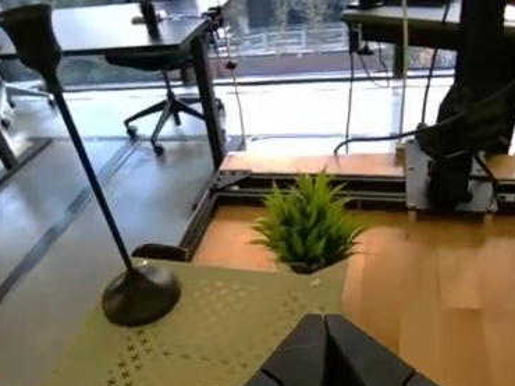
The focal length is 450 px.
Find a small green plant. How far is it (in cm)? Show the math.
Location: (309, 230)
Edge pixels: (268, 195), (353, 252)
Apparent size = sqrt((353 - 268)**2 + (252 - 195)**2) = 102 px
Actual size ~ 11.4 cm
Distance from the camera = focal length * actual size / apparent size = 450 * 11.4 / 102 = 50.3 cm
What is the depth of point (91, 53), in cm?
188.1
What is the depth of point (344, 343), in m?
0.086
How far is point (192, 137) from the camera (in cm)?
299.8
